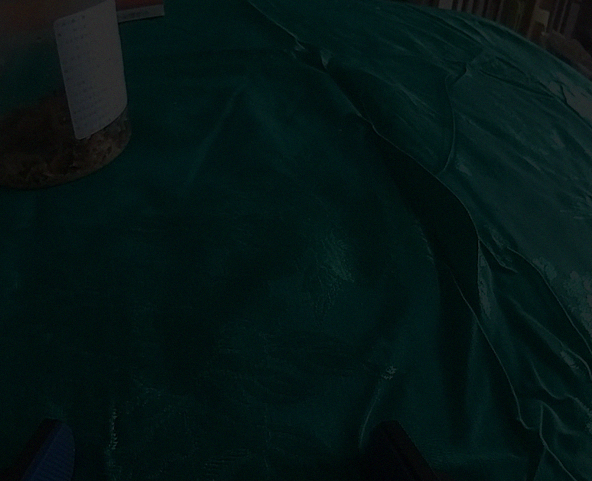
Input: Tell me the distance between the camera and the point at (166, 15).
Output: 41.4 cm
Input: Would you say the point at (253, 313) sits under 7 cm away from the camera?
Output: nope
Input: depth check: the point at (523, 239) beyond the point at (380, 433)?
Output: yep
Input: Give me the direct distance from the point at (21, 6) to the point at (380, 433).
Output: 19.2 cm
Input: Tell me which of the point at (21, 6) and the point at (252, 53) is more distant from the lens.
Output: the point at (252, 53)
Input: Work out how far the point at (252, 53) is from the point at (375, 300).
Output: 24.6 cm
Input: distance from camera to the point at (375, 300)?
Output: 15.7 cm
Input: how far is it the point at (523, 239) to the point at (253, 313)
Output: 13.9 cm
